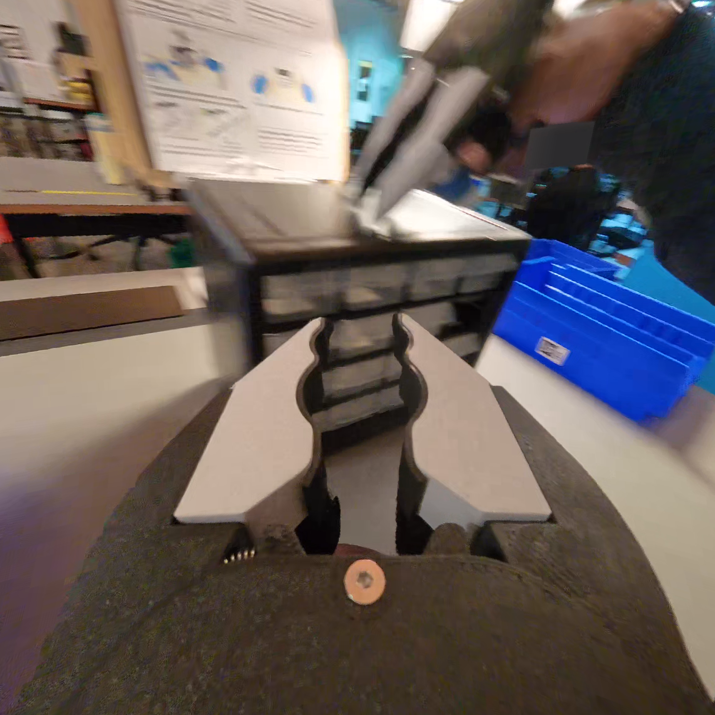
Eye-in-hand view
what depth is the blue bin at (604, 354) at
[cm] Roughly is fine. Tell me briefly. Maybe 45 centimeters.
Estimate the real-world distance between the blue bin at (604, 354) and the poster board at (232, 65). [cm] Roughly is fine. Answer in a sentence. I get 65 centimeters.
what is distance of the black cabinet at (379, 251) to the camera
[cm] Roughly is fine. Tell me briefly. Roughly 22 centimeters.
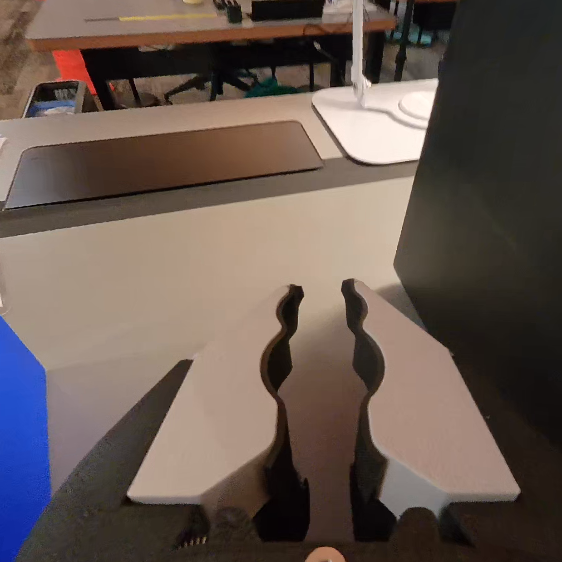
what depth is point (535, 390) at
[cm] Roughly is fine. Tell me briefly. Maybe 12 centimeters.
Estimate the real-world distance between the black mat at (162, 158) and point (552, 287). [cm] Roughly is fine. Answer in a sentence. I get 33 centimeters.
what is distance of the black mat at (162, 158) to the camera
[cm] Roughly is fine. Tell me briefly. Roughly 36 centimeters.
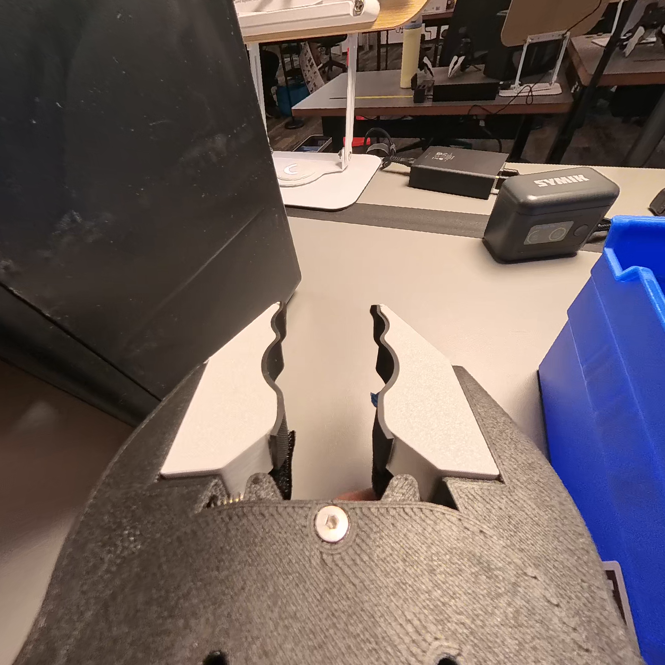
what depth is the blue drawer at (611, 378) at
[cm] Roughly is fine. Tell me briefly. Maybe 11 centimeters.
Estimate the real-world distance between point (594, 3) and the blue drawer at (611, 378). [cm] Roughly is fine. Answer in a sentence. I get 168 centimeters.
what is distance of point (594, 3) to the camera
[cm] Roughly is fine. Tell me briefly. Roughly 99 centimeters.
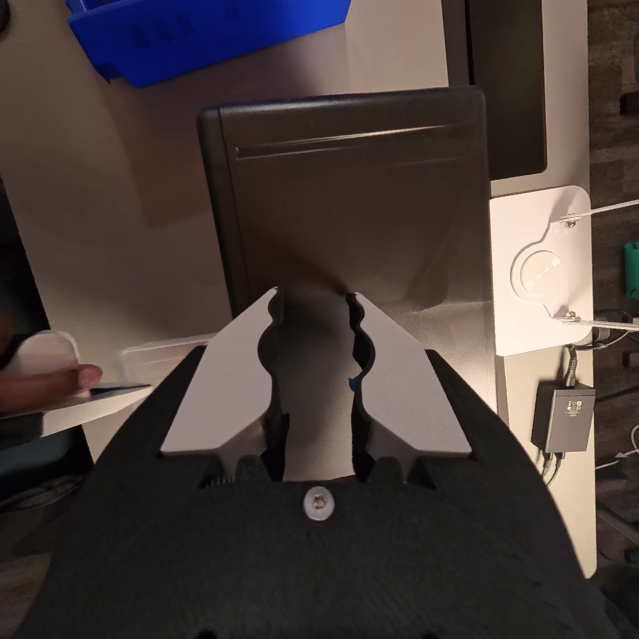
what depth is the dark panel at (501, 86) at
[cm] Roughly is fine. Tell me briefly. Maybe 35 centimeters.
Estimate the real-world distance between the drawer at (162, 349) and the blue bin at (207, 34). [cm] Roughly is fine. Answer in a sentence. I get 36 centimeters.
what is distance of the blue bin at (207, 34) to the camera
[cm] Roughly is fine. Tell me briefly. Roughly 28 centimeters.
